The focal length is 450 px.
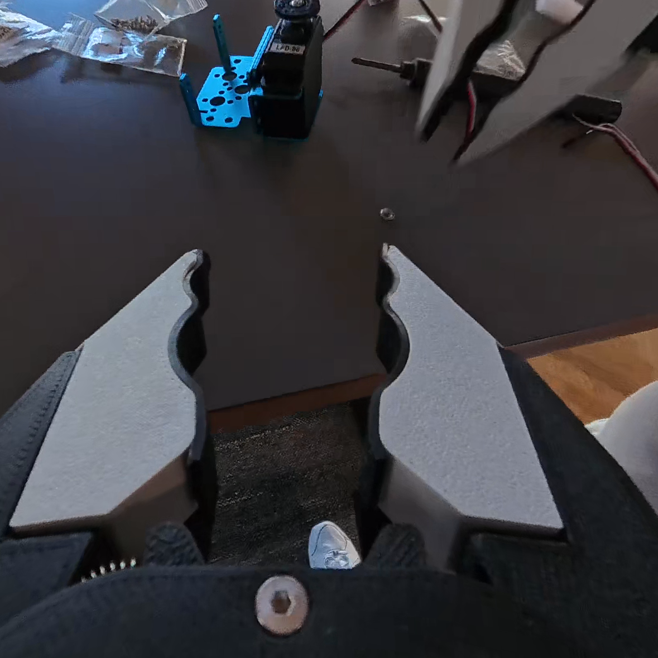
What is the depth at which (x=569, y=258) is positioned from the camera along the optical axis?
0.247 m

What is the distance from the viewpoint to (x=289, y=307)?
0.184 m

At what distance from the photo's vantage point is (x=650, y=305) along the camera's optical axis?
0.246 meters

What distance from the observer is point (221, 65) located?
0.244m

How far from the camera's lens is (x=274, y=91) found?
0.194 meters

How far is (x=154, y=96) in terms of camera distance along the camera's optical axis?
0.712ft

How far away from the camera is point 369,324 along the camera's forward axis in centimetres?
19.1

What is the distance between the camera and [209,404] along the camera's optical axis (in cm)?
15.6

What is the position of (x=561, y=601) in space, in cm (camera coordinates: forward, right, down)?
(5.9, 2.7, 3.2)

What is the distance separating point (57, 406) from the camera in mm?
78

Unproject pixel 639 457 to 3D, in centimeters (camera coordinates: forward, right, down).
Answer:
(23.8, 14.8, 6.0)

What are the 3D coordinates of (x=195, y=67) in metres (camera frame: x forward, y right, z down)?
(0.237, -0.077, -0.149)
